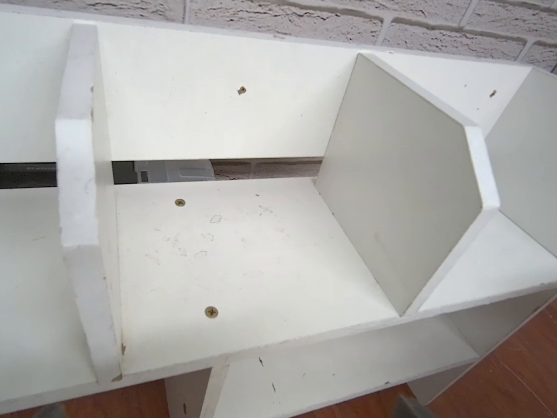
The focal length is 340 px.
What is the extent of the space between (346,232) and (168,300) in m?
0.15

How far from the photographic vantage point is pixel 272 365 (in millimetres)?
317

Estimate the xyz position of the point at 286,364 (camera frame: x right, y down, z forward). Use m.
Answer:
(0.006, 0.140, 0.322)

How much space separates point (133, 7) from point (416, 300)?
1.378 ft

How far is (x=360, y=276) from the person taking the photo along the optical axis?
24.7 centimetres

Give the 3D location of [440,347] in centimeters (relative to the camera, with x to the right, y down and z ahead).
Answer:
(17.3, 14.1, 38.8)

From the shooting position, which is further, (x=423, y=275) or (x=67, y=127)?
(x=423, y=275)

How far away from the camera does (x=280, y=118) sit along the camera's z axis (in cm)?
25.7

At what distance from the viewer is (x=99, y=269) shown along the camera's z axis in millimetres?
103

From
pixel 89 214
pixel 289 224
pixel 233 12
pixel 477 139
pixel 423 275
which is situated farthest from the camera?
pixel 233 12

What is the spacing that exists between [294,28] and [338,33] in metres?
0.07

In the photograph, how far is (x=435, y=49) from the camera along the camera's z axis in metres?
0.59

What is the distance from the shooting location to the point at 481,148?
18.4 centimetres

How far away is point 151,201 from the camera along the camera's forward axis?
246 millimetres

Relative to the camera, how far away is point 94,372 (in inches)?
5.88

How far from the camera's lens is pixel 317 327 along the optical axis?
0.675 ft

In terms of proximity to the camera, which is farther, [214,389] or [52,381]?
[214,389]

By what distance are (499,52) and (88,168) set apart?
0.74m

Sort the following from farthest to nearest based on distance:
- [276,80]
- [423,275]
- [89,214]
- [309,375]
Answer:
1. [309,375]
2. [276,80]
3. [423,275]
4. [89,214]

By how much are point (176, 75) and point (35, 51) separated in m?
0.08

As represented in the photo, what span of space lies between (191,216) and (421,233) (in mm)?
153

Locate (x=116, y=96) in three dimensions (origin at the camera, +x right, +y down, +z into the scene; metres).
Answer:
(-0.101, -0.065, 0.199)

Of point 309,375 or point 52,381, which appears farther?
point 309,375
